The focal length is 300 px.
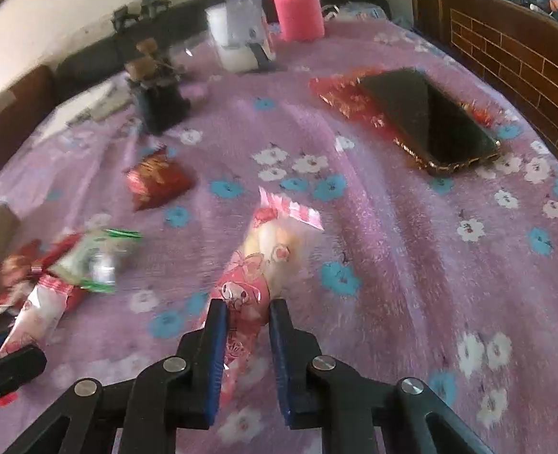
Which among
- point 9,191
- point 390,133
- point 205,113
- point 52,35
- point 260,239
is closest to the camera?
point 260,239

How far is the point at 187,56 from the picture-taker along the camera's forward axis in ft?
1.30

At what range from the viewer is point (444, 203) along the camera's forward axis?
17.8 cm

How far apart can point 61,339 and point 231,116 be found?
0.27m

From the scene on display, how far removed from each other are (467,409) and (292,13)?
53.3 cm

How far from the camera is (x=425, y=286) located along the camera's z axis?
5.71 inches

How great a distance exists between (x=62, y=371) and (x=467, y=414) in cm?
24.3

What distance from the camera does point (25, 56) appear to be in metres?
1.18

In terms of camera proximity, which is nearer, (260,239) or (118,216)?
(260,239)

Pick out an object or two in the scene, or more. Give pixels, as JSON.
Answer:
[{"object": "wooden ledge", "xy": [547, 28]}]

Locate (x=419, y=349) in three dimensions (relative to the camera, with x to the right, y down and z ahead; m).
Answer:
(0.071, 0.059, 0.125)

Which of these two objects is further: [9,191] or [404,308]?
[9,191]

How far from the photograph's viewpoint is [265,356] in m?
0.14

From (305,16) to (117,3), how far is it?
4.918 ft

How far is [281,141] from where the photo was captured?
0.25m

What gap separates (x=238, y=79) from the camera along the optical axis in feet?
1.16

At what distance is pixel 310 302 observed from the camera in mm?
154

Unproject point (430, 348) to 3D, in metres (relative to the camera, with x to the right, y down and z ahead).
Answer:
(0.077, 0.059, 0.124)
